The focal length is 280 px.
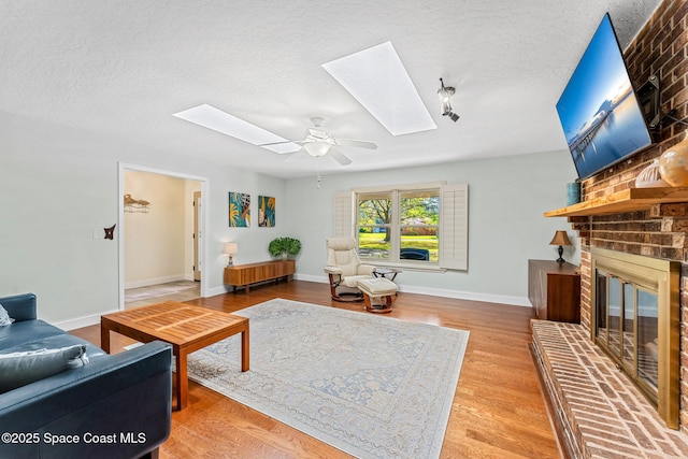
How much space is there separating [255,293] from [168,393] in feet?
12.1

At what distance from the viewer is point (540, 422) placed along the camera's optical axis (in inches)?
69.0

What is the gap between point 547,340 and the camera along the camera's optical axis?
2.34 m

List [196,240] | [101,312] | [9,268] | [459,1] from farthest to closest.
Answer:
[196,240]
[101,312]
[9,268]
[459,1]

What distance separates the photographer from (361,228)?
19.5 feet

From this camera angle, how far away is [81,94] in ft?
7.85

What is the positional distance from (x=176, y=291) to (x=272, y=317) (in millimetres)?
2666

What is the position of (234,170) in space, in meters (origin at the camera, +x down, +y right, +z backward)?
(-1.13, -2.09, -5.34)

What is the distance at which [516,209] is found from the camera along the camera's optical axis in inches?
172

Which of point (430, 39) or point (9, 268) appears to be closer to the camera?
point (430, 39)

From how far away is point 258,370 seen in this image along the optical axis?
2354 mm

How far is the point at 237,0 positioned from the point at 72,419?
1996 mm

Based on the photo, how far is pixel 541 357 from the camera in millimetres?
2340

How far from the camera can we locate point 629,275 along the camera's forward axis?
5.69 ft

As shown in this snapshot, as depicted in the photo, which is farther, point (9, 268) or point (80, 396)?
point (9, 268)

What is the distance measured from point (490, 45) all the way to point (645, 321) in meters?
1.85

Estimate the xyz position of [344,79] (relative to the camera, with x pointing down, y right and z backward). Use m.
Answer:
(-1.15, 0.00, -2.14)

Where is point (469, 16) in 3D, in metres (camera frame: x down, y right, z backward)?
(-1.14, 0.67, -1.50)

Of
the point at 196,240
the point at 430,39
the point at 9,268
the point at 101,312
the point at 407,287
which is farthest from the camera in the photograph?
the point at 196,240

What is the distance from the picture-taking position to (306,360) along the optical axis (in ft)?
8.31

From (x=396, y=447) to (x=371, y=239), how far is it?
439 centimetres

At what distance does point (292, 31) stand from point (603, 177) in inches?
94.8

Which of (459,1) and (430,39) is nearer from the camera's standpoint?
(459,1)
